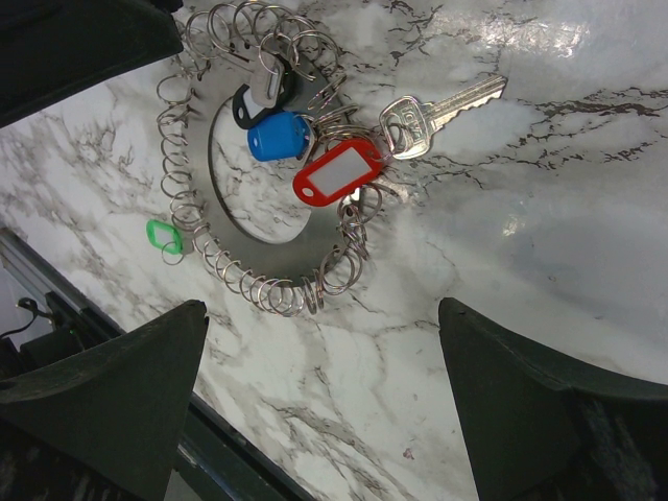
Query: A laser rangefinder at the camera fires one pulse that strikes both the green tag at column 163, row 235 and the red tag at column 351, row 164. Does the reflection off the green tag at column 163, row 235 come back later?
Result: Yes
Query: From the camera's view, to sweep the green tag at column 163, row 235 away from the gripper, do you sweep to the left?
Result: Yes
Query: In a photo editor, should I drag the silver key at column 415, row 120 right or left to bring it horizontally closer to the green tag at column 163, row 235?
Result: Left
Query: Compared with the green tag at column 163, row 235, does the silver key at column 415, row 120 have more room between it and the photo's bottom edge?
Result: Yes
Query: If objects were handed over in order from the top of the image to the bottom, which of the silver key at column 415, row 120 or the green tag at column 163, row 235 would be handed over first?
Result: The silver key
